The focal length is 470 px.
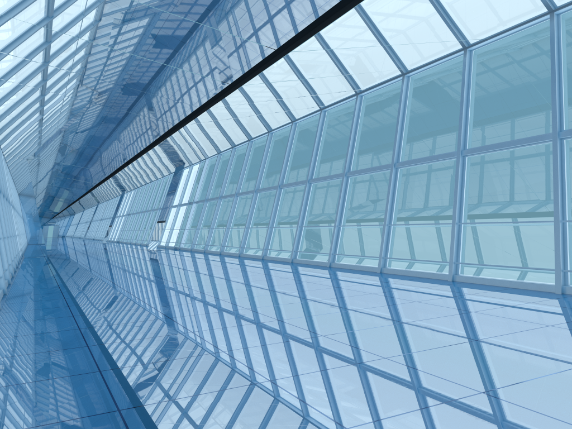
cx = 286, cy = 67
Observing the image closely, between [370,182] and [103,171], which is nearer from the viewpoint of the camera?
[103,171]

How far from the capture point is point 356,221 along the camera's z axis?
4097 cm

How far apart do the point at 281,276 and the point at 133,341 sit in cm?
568

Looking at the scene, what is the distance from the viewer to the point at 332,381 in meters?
3.25

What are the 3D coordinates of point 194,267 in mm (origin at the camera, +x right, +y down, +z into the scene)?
(-2491, 5425, 12819)

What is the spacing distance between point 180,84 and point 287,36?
3.39 m

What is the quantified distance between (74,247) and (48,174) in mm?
8009

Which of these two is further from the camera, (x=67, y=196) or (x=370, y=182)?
(x=370, y=182)

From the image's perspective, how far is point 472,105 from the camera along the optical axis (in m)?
54.4

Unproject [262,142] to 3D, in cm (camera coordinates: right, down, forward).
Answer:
(-199, 645, 4063)

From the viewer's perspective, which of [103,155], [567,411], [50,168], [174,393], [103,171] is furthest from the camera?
[50,168]

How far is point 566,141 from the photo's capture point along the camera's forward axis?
2179 inches

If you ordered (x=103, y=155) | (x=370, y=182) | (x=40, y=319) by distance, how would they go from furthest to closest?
(x=370, y=182) > (x=103, y=155) > (x=40, y=319)

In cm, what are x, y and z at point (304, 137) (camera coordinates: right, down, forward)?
(166, 625, 4188)

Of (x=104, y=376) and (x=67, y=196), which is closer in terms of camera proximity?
(x=104, y=376)

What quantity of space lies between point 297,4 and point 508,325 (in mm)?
4120

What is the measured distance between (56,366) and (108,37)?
193 inches

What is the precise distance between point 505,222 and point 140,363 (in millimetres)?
6113

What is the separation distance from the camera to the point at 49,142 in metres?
17.2

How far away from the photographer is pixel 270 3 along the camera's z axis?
5.96 metres

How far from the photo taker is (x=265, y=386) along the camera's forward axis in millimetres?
3191

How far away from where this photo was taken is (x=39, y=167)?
2388 centimetres

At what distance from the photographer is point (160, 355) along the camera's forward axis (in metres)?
4.07
